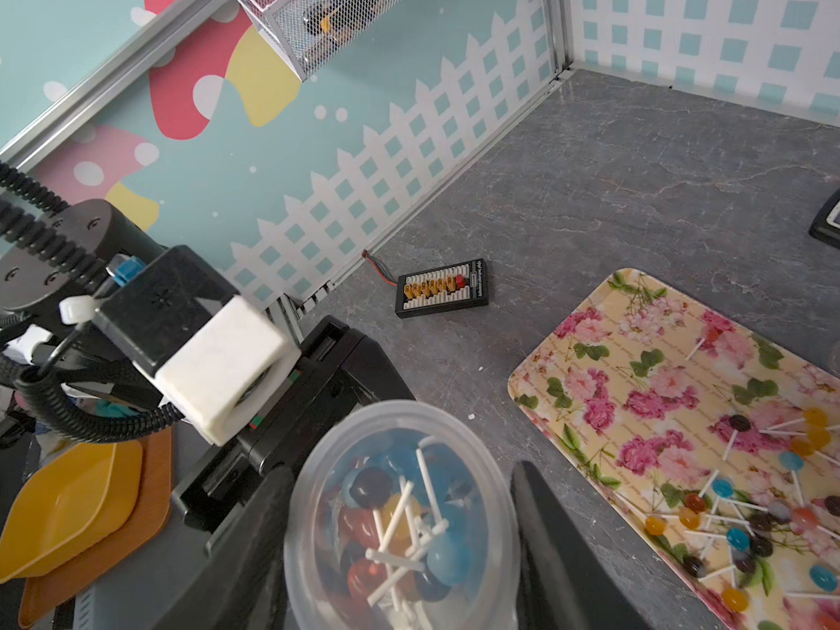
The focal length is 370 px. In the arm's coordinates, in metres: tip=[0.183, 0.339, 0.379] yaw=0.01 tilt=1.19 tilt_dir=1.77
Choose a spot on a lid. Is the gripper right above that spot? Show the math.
Lid: at (400, 517)
Where the gripper would land: (396, 499)
Gap right in the image ≈ 0.004 m
Gap up in the image ≈ -0.004 m
Image right, in the arm's axes = (cos(yaw), sin(yaw)) = (cos(0.01), sin(0.01)) = (1.000, 0.010)
Image up, in the arm's axes = (-sin(yaw), cos(yaw)) = (-0.010, 1.000)
Move = gap right × image right + gap up × image up = 0.004 × (1.000, 0.010) + (-0.004) × (-0.010, 1.000) = (0.004, -0.004) m
Target = tip + move = (0.183, 0.339) + (0.004, -0.004) = (0.187, 0.335) m
Distance to move = √(0.004² + (-0.004)²) = 0.006 m
Lined up (within 0.02 m)? 0.006 < 0.02, so yes
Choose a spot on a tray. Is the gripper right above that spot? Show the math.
Tray: at (620, 355)
Where the gripper would land: (396, 499)
Gap right in the image ≈ 0.116 m
Gap up in the image ≈ 0.193 m
Image right, in the arm's axes = (cos(yaw), sin(yaw)) = (cos(0.01), sin(0.01)) = (1.000, 0.010)
Image up, in the arm's axes = (-sin(yaw), cos(yaw)) = (-0.010, 1.000)
Move = gap right × image right + gap up × image up = 0.116 × (1.000, 0.010) + 0.193 × (-0.010, 1.000) = (0.114, 0.194) m
Target = tip + move = (0.183, 0.339) + (0.114, 0.194) = (0.297, 0.533) m
Distance to move = √(0.114² + 0.194²) = 0.225 m
Lined up (within 0.02 m)? 0.225 ≥ 0.02, so no
